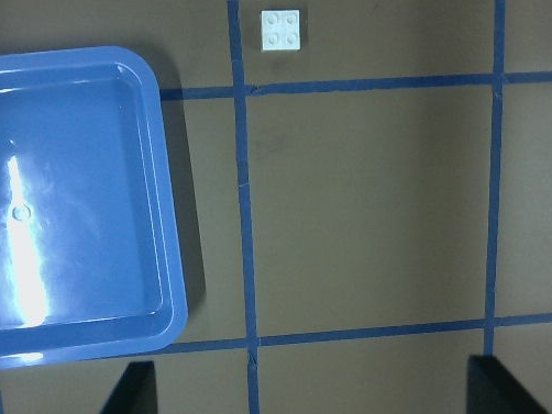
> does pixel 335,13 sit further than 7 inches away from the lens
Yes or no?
yes
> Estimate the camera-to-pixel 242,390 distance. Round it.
20 inches
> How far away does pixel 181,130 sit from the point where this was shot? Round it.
18 inches
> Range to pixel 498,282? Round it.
20 inches
